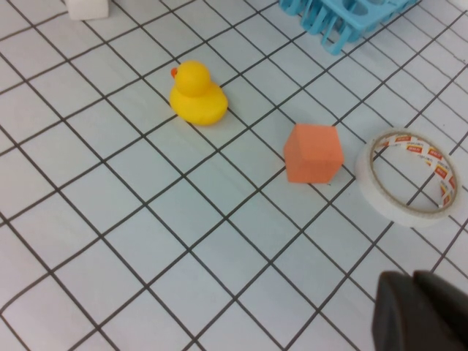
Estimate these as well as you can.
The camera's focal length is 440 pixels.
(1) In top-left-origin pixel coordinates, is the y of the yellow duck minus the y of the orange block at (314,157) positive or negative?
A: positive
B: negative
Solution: B
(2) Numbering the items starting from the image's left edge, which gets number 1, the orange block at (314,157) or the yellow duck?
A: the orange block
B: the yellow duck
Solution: B
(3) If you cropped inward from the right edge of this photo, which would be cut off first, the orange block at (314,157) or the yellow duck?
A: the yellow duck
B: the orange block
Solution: B
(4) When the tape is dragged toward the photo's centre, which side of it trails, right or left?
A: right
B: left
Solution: A
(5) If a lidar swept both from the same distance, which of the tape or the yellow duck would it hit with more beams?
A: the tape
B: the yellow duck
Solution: A
